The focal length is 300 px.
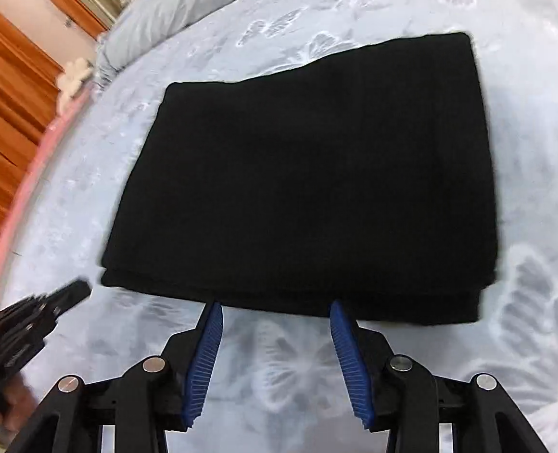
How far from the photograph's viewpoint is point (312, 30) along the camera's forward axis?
358mm

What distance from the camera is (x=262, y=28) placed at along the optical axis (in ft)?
1.473

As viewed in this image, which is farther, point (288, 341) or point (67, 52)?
point (67, 52)

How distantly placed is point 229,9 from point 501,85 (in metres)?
0.762

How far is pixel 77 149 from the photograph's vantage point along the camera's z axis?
0.737 meters

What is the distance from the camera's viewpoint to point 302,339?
172mm

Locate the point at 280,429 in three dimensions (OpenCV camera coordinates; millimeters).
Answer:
(1, 120, 148)

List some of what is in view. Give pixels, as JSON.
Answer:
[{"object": "folded black knit pants", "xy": [312, 180]}]

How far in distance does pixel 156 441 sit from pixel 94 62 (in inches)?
100.48

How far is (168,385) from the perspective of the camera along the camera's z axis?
70 mm

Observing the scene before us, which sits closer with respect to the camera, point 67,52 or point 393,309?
point 393,309

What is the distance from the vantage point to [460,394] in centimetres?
6.4

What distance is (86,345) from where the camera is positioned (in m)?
0.282

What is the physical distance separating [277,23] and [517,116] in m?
0.420

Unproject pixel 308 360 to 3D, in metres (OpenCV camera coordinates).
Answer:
(0.018, 0.079, 0.163)

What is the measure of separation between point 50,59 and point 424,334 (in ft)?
9.381

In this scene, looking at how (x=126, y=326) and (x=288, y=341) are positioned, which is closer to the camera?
(x=288, y=341)

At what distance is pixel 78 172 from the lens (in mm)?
604
